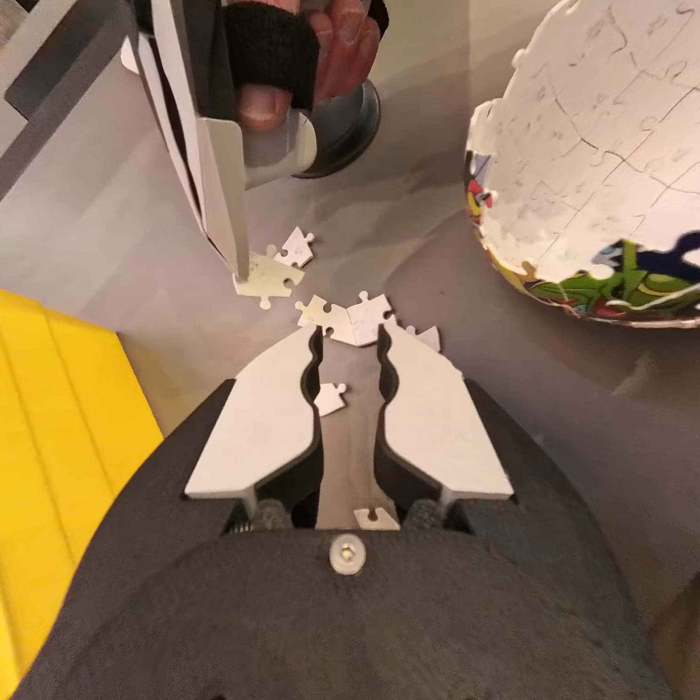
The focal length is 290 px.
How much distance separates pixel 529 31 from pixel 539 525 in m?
0.293

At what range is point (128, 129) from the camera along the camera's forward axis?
0.889 feet

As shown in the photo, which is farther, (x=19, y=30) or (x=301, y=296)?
(x=19, y=30)

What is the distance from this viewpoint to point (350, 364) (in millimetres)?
184

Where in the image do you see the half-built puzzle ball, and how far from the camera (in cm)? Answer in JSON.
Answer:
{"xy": [590, 181], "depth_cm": 15.9}

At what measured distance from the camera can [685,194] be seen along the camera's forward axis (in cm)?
14.1

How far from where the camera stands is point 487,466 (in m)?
0.067

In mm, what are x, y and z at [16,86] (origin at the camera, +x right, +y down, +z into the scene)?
(-371, -294, 327)

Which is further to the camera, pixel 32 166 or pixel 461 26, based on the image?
pixel 32 166

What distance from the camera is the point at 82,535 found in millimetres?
124

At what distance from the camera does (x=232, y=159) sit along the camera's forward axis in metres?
0.115

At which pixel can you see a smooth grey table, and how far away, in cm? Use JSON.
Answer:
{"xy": [576, 408], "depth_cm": 15.1}

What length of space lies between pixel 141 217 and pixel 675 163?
1.150 feet

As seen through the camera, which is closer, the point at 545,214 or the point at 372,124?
the point at 545,214

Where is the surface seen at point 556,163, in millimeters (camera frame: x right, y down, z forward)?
(111, -100, 158)

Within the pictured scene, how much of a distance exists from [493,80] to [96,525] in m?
0.337

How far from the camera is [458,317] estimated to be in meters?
0.173

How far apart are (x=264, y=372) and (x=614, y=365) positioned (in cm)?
17.3

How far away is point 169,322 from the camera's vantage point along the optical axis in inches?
8.76
